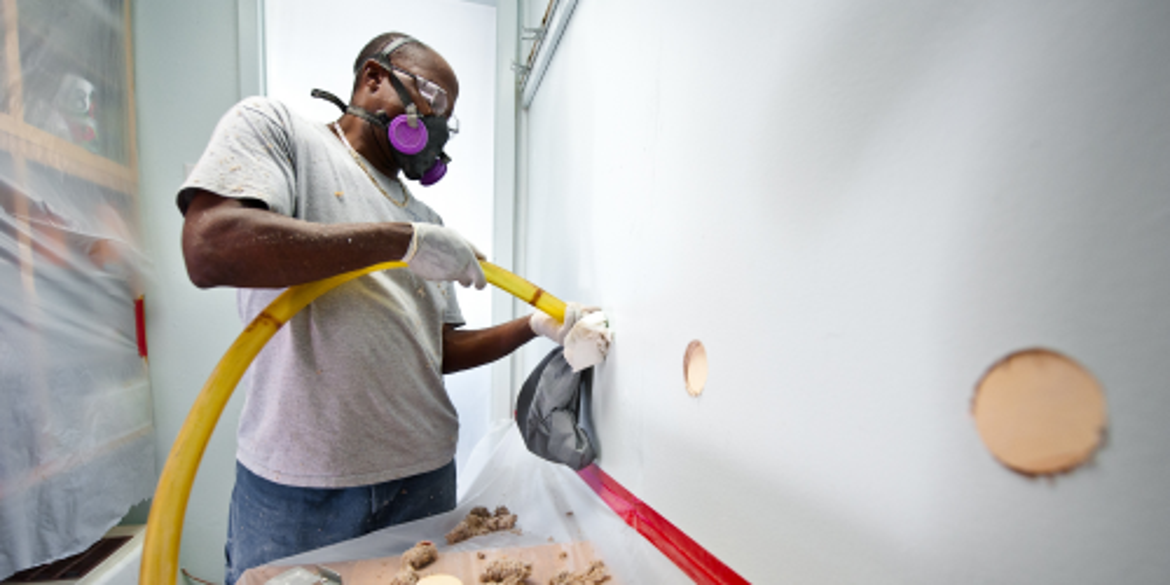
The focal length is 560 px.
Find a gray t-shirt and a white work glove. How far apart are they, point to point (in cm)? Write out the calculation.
Gray t-shirt: at (347, 333), depth ≈ 86.7 cm
White work glove: at (443, 256), depth ≈ 79.8 cm
Difference in the image plane ≈ 20.3 cm
Depth difference = 86.7 − 79.8 = 6.9 cm
Straight-line distance = √(difference in the image plane² + depth difference²) = √(20.3² + 6.9²) = 21.4 cm
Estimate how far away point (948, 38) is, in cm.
37.7
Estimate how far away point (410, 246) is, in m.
0.768
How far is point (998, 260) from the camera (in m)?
0.357
